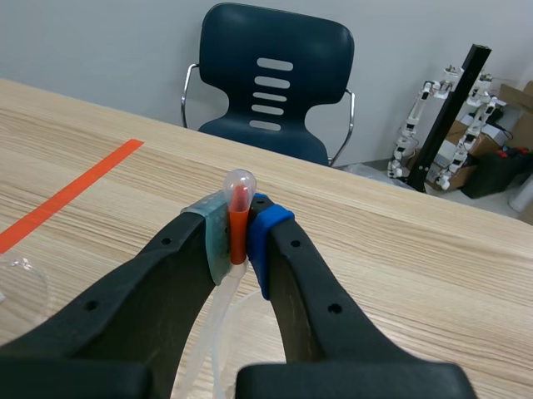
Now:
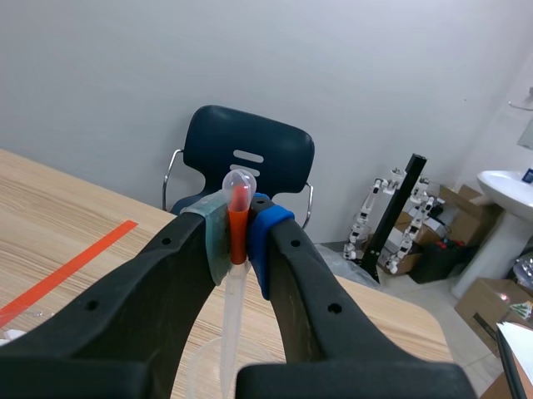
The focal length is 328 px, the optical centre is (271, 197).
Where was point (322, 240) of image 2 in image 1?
[363, 159]
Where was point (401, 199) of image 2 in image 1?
[456, 104]
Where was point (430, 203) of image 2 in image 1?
[493, 104]
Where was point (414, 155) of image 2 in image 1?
[474, 46]
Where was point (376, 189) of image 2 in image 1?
[425, 95]
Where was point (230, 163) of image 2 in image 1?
[254, 75]
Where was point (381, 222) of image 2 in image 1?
[430, 133]
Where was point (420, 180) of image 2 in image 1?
[480, 78]
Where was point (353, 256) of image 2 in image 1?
[399, 173]
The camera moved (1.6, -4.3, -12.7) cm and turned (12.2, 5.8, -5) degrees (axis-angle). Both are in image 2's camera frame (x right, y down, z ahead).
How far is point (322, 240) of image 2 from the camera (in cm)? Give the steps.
Same point in image 1: (363, 159)
Lens distortion: small
With the camera's turn undone = (363, 159) rotated by (-12.2, -5.8, 5) degrees = (328, 236)
Parallax in x = 328 - 322 = 6 px, too small to triangulate
Depth ≈ 187.4 cm
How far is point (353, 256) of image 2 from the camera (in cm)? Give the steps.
Same point in image 1: (399, 173)
Lens distortion: small
With the camera's turn undone = (399, 173) rotated by (-12.2, -5.8, 5) degrees = (362, 252)
Parallax in x = 362 - 353 = 9 px, too small to triangulate
Depth ≈ 182.5 cm
